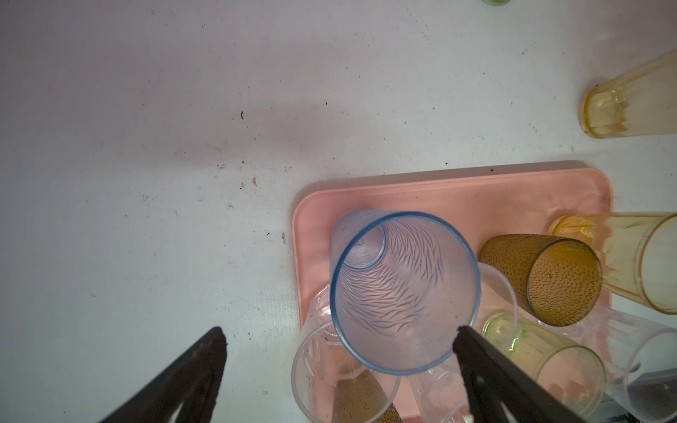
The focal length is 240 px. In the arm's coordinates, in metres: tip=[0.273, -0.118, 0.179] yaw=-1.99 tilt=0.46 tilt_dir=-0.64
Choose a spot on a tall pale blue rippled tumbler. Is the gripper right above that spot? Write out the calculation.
Tall pale blue rippled tumbler: pixel (403, 263)
Spot straight below the gripper: (332, 312)
Offset right in the image ≈ 0.072 m
Offset up in the image ≈ 0.001 m
Image right, in the arm's axes = (cos(yaw), sin(yaw)) = (cos(-1.99), sin(-1.99)) = (-0.407, -0.913)
Image up, in the arm's axes = (-sin(yaw), cos(yaw)) = (0.913, -0.407)
Move = offset right × image right + offset up × image up = 0.072 × (-0.407, -0.913) + 0.001 × (0.913, -0.407) = (-0.028, -0.066) m
Goal = tip + move = (0.273, -0.118) + (-0.028, -0.066) = (0.245, -0.184) m
Distance to move = √((-0.028)² + (-0.066)²) = 0.072 m
Lined up (within 0.02 m)? 0.072 ≥ 0.02, so no
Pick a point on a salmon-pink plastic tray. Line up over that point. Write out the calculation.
Salmon-pink plastic tray: pixel (490, 206)
Spot straight below the gripper: (332, 312)
Offset right in the image ≈ 0.197 m
Offset up in the image ≈ 0.049 m
Image right, in the arm's axes = (cos(yaw), sin(yaw)) = (cos(-1.99), sin(-1.99)) = (-0.407, -0.913)
Image up, in the arm's axes = (-sin(yaw), cos(yaw)) = (0.913, -0.407)
Move = offset right × image right + offset up × image up = 0.197 × (-0.407, -0.913) + 0.049 × (0.913, -0.407) = (-0.035, -0.200) m
Goal = tip + move = (0.273, -0.118) + (-0.035, -0.200) = (0.238, -0.318) m
Distance to move = √((-0.035)² + (-0.200)²) = 0.203 m
Lined up to begin with (within 0.02 m)? 0.203 ≥ 0.02, so no
